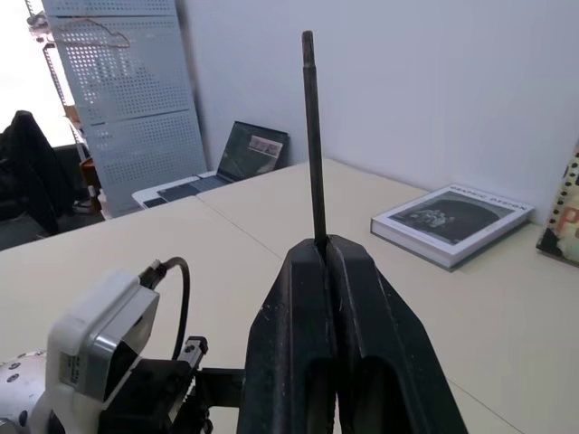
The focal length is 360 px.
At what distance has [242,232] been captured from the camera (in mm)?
616

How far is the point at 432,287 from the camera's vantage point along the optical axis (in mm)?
453

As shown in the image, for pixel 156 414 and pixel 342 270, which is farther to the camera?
pixel 156 414

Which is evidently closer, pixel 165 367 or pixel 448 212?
pixel 165 367

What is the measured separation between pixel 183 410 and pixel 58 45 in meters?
1.34

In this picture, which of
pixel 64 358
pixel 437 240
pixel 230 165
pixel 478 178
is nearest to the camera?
pixel 64 358

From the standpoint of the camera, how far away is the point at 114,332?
15.1cm

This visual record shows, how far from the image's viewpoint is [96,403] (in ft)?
0.52

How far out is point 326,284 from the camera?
7.2 cm

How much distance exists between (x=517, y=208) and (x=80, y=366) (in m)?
0.62

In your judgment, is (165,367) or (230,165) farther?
(230,165)

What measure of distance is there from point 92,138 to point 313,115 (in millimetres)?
1413

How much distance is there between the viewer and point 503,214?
0.55m

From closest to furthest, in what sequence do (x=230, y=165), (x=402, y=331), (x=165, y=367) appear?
(x=402, y=331)
(x=165, y=367)
(x=230, y=165)

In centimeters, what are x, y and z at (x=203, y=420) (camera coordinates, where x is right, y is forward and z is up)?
(-4.9, 21.0, -12.1)

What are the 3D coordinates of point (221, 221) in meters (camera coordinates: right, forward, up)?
(-0.120, 0.663, -0.007)

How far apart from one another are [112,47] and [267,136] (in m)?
0.65

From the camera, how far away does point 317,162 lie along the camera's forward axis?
95 mm

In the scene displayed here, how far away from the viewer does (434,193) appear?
2.071 ft

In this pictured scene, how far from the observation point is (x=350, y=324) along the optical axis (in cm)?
6.4

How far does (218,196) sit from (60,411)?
632 mm

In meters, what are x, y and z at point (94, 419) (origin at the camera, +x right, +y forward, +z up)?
(-0.087, 0.160, -0.092)

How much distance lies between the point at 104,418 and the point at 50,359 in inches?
1.57
